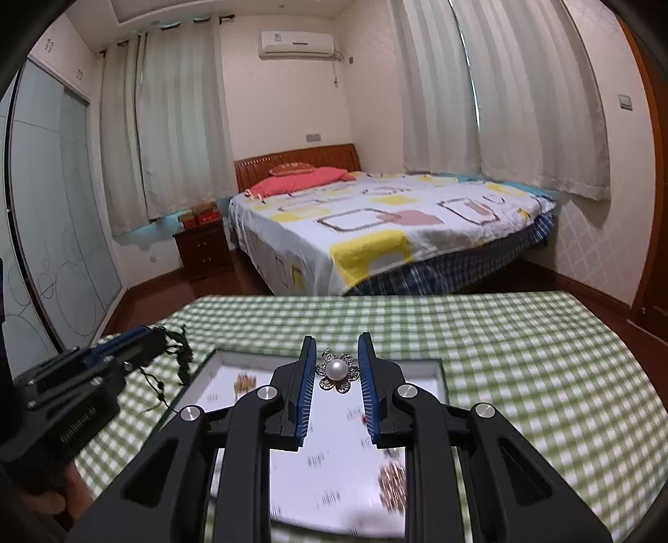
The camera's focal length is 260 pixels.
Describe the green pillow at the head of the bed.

The pillow there is red, not green.

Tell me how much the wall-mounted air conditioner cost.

The photo doesn't show what the air conditioner cost, so I can't tell.

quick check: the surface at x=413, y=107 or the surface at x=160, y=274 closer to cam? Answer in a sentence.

Checking the surface at x=413, y=107 against the surface at x=160, y=274, the one with less depth is the surface at x=413, y=107.

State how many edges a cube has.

A cube has twelve edges.

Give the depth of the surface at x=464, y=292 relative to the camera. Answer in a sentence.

The z-distance from the camera to the surface at x=464, y=292 is 0.83 m.

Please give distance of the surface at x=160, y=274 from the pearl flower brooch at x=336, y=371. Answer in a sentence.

From the surface at x=160, y=274 to the pearl flower brooch at x=336, y=371 it is 2.72 m.

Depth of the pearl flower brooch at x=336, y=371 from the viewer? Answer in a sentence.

The pearl flower brooch at x=336, y=371 lies at roughly 0.12 m from the camera.

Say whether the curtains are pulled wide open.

No, they're drawn closed.

